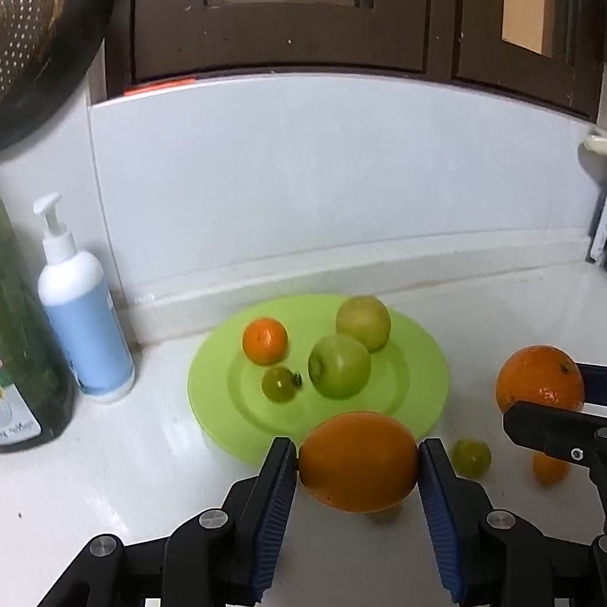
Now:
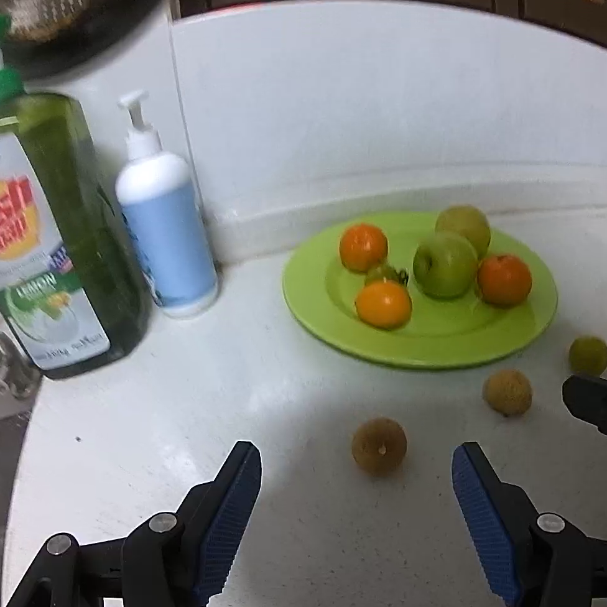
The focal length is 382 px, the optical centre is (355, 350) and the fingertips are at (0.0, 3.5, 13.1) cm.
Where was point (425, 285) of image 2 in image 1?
[318, 387]
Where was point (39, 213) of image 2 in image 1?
out of view
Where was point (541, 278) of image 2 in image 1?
[437, 370]
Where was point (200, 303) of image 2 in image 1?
[119, 390]
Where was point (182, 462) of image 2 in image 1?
[125, 530]
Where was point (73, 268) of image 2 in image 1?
[3, 365]
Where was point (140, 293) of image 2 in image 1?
[67, 377]
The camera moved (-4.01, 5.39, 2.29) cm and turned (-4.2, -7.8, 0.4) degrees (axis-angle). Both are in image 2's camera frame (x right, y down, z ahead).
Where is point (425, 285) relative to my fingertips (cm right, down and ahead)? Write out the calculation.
Match in image 1: (318, 387)
Lens distortion: small
With the camera's turn undone = (318, 387) rotated by (4.2, 7.8, -0.4) degrees = (370, 359)
Parallax in y = 359 - 285 = 74 px
Pixels from centre = 359 - 350 = 9 px
Depth = (focal length * move down - pixels from centre * move ahead) / parallax = (382 * 5.39 - 9 * 2.29) / 74 = (2058.98 - 20.61) / 74 = 2038.37 / 74 = 27.5 cm
Right of the camera = (x - centre x) * depth / focal length = (425 - 355) * 27.5 / 382 = 5.0 cm
Down from the camera = (y - centre y) * depth / focal length = (285 - 350) * 27.5 / 382 = -4.7 cm
Offset = (right, down, depth) - fingertips = (5.0, -4.7, 27.5) - (0.0, 3.5, 13.1) = (5.0, -8.2, 14.4) cm
Between the fingers? no
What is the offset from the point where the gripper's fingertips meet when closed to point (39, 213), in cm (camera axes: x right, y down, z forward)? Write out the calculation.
Match in image 1: out of view, so can't triangulate
Estimated depth ≈ 16.8 cm
Right of the camera ≈ -20.0 cm
Down from the camera ≈ -8.7 cm
Offset = (right, down, depth) - fingertips = (-20.0, -8.7, 16.8) - (0.0, 3.5, 13.1) = (-20.0, -12.2, 3.7) cm
Between the fingers? no
